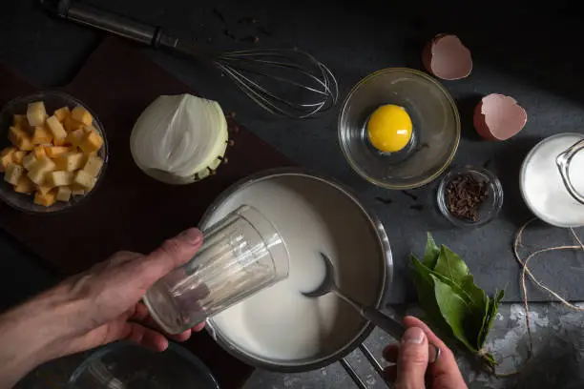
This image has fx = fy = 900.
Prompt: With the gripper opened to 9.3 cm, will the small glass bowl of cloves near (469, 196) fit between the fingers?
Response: yes

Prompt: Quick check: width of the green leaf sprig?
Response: 8.1 cm

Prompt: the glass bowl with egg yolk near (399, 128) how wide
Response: 12.6 cm

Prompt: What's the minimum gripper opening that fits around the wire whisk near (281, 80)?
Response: 6.9 cm

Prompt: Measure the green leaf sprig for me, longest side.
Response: 14.9 cm

